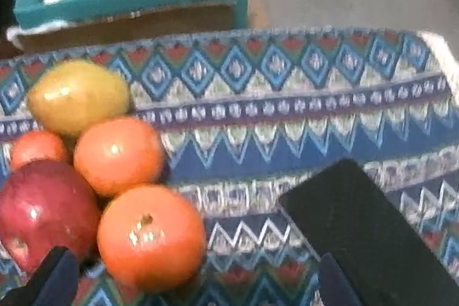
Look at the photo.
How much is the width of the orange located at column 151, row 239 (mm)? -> 64mm
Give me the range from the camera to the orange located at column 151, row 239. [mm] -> 204mm
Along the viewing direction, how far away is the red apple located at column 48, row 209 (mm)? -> 203mm
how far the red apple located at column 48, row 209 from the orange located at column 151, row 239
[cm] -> 6.3cm
